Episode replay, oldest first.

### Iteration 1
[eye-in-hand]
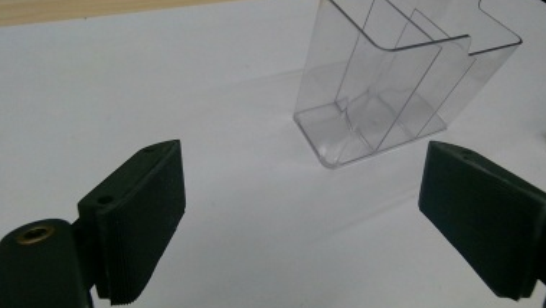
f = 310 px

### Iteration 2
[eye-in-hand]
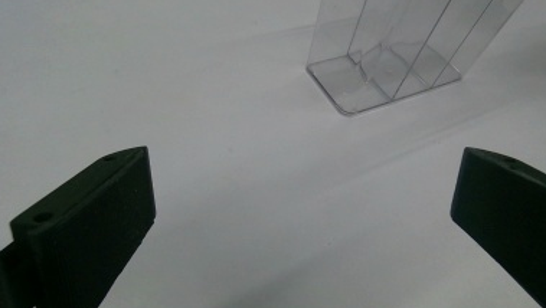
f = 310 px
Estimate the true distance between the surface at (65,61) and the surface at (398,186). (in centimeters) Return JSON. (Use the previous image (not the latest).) {"result_cm": 28.2}
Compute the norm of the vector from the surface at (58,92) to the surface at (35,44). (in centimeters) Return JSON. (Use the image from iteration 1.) {"result_cm": 6.6}
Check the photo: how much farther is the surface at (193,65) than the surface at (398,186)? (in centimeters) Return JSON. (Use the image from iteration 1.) {"result_cm": 5.0}
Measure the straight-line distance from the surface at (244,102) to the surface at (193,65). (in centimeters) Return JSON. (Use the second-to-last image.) {"result_cm": 6.1}
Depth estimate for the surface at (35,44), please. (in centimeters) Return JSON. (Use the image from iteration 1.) {"result_cm": 26.8}
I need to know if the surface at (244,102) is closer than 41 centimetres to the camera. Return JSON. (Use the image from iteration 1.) {"result": true}
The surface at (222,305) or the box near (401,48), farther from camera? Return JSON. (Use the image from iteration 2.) {"result": "box near (401,48)"}
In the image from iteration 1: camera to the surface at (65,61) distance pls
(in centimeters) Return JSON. {"result_cm": 26.0}
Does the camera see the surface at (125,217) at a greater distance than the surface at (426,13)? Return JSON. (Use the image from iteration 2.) {"result": false}
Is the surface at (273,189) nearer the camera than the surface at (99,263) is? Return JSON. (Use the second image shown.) {"result": false}
